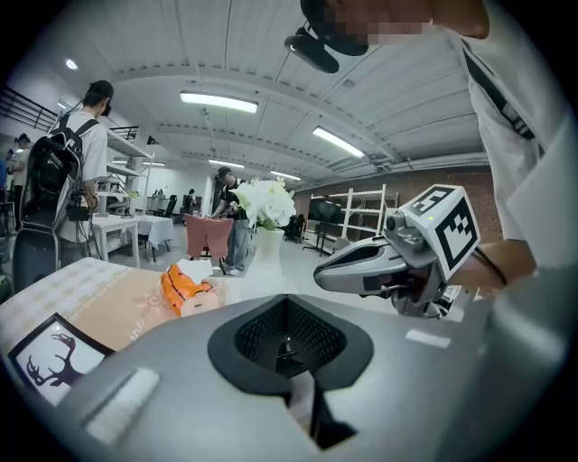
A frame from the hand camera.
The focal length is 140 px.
Input: Which would the camera see as farther away: point (240, 138) or point (293, 154)?
a. point (293, 154)
b. point (240, 138)
Output: a
Input: Which would the camera see as farther away: point (277, 116) or point (379, 229)?
a. point (379, 229)
b. point (277, 116)
Output: a
Input: Please verify whether the lens is less than 2 metres from point (383, 161).
a. Yes
b. No
Output: b
Input: From where this photo was taken, how far away is point (391, 161)?
a. 1.29 metres
b. 1.86 metres
c. 2.67 metres
d. 0.90 metres
Output: c
Input: how far point (169, 217) from point (379, 229)
a. 5.16 metres
b. 2.88 metres
Output: a
